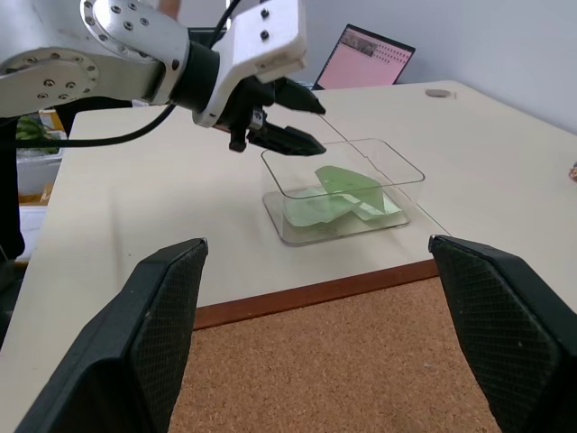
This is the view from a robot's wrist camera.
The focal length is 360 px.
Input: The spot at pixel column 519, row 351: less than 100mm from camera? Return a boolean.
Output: true
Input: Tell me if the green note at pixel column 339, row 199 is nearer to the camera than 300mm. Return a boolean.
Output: false
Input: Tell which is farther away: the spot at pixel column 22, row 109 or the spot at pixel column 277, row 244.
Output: the spot at pixel column 277, row 244
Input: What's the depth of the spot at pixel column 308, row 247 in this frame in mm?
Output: 338mm
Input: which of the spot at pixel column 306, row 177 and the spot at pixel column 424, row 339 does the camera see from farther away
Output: the spot at pixel column 306, row 177
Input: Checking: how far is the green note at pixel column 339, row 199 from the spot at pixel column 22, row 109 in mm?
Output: 266mm
